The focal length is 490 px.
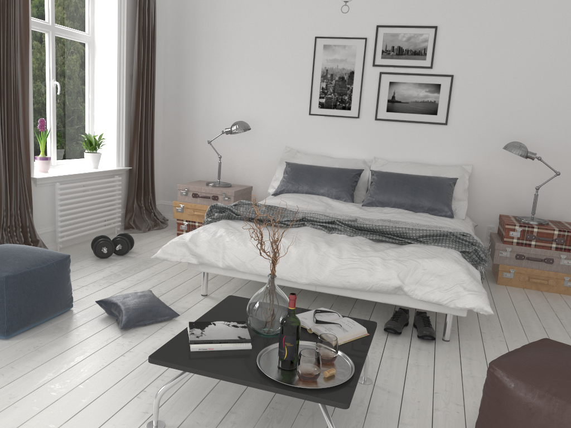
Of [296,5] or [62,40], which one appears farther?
[296,5]

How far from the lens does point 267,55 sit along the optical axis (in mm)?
5390

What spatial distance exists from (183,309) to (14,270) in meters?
1.05

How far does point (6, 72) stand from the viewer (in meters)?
3.70

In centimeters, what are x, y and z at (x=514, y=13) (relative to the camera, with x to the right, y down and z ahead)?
(215, -187, 462)

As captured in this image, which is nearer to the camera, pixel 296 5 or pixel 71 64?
pixel 71 64

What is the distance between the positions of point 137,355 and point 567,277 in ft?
11.6

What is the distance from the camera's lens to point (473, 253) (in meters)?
3.21

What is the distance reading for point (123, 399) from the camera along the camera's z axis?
7.27 feet

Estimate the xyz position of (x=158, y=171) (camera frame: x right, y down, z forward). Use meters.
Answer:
(-1.53, -0.51, 5.95)

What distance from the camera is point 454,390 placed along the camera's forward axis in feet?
8.22

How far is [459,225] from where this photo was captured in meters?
4.22

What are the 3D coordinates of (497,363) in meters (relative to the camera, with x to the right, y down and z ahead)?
(0.87, 0.61, 2.02)

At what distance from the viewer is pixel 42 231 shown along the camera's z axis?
4.28m

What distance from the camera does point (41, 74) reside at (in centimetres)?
452

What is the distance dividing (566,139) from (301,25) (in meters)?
2.85

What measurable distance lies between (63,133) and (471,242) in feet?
12.8

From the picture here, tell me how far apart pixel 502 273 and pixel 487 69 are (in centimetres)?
196

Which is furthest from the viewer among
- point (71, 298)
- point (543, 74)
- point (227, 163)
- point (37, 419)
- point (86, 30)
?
point (227, 163)

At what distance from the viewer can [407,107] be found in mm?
5030

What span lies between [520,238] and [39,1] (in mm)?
4701

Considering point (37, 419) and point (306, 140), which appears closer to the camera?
point (37, 419)

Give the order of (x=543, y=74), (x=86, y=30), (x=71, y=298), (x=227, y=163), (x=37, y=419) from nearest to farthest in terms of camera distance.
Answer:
1. (x=37, y=419)
2. (x=71, y=298)
3. (x=543, y=74)
4. (x=86, y=30)
5. (x=227, y=163)
